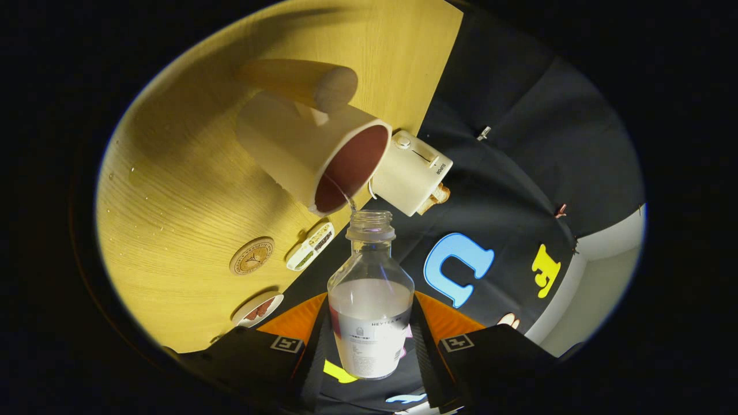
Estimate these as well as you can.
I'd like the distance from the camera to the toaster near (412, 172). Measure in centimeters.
I'd estimate 39.1 centimeters.
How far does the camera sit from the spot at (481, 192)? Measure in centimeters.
It's about 82.7 centimeters away.
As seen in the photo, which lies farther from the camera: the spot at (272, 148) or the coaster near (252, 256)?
It would be the coaster near (252, 256).
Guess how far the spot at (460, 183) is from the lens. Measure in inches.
Roughly 32.7 inches.
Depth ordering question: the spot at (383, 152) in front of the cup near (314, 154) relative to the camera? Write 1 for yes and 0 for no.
0
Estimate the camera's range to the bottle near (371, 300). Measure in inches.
The depth is 3.9 inches.
